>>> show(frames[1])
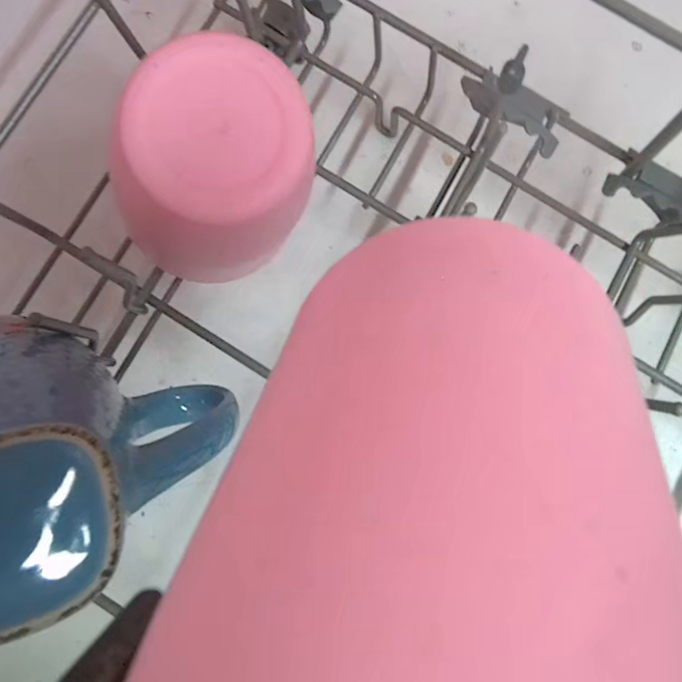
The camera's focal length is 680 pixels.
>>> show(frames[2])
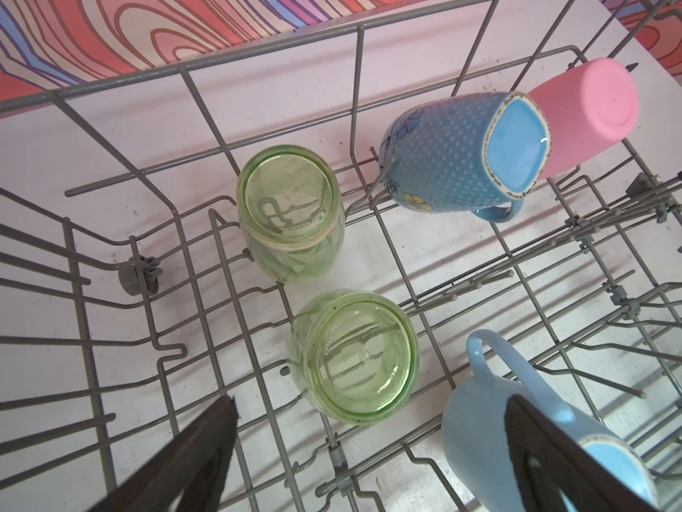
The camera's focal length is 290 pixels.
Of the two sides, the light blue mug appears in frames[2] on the right.
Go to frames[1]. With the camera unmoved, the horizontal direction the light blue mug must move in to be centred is right.
